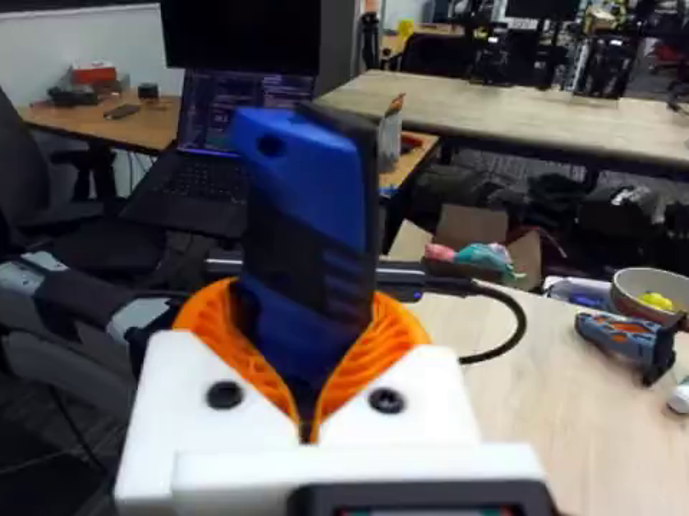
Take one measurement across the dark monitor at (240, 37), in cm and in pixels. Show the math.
True span ~ 59.7 cm
Edge pixels: (164, 37), (319, 37)
Span in the image = 319 - 164 = 155 px
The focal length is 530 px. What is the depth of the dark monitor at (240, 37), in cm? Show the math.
Distance from the camera = focal length * true span / span in the image = 530 * 59.7 / 155 = 204.1 cm
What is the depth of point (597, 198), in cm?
241.4
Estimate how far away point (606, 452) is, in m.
0.56
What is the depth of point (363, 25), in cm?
320.9
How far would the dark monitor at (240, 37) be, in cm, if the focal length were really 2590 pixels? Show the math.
Distance from the camera = focal length * true span / span in the image = 2590 * 59.7 / 155 = 997.6 cm
